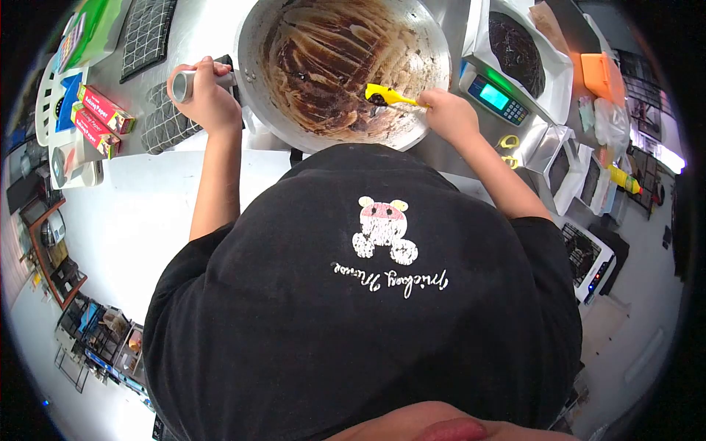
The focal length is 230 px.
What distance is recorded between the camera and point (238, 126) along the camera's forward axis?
0.237 metres

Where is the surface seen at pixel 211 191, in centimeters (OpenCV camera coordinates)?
(-17.8, -4.5, 26.0)

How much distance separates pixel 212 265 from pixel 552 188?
35.78 inches

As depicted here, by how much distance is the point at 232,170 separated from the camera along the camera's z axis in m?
0.261

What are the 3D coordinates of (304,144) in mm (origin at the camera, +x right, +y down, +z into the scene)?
(-59, -116, 306)

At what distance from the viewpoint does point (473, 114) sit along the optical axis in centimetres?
29.0

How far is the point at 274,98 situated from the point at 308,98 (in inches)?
2.70

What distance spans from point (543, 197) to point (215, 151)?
0.857 meters

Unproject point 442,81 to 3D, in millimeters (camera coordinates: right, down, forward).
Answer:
(182, -270, 334)

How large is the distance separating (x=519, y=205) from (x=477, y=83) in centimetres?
30.8

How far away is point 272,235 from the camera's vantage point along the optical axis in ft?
0.465

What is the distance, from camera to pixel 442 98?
28.3 centimetres

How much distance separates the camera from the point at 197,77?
0.157 metres

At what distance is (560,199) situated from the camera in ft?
1.650

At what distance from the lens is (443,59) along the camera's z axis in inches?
12.24

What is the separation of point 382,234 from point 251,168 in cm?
126.3

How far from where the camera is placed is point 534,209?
0.239 meters
